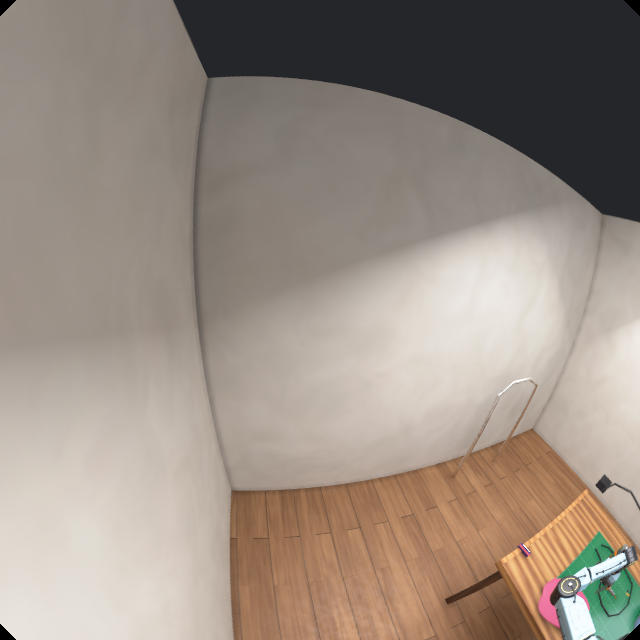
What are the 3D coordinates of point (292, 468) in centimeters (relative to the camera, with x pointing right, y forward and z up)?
(-19.7, 169.8, -106.5)

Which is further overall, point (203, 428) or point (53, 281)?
point (203, 428)

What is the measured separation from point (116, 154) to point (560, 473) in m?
3.792

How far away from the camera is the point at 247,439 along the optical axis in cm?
151.8

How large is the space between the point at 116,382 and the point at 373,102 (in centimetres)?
142.3

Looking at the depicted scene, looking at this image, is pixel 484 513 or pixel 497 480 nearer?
pixel 484 513

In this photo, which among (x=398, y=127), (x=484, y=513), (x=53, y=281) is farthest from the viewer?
(x=484, y=513)

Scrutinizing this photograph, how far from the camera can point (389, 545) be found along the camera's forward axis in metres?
1.346

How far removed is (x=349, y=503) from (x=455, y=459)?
1.153 m

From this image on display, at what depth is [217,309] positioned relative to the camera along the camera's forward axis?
3.880 feet

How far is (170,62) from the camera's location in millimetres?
417

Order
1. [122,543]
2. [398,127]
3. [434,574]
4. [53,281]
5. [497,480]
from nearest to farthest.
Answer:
[53,281] < [122,543] < [398,127] < [434,574] < [497,480]

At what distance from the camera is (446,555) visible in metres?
1.203

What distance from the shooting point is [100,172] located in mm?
326

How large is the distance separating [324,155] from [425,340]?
1.127 meters

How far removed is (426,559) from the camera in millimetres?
1201

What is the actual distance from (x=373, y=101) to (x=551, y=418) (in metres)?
3.470

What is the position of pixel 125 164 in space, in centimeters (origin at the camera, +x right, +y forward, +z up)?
(-43.1, 40.7, 34.5)

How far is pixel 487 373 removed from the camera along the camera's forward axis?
1.717m

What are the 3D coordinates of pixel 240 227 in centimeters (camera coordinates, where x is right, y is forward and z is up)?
(-34.3, 106.6, 39.9)

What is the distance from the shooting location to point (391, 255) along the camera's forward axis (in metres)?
1.237

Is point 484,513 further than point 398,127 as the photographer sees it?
Yes

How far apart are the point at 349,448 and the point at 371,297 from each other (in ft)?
3.586
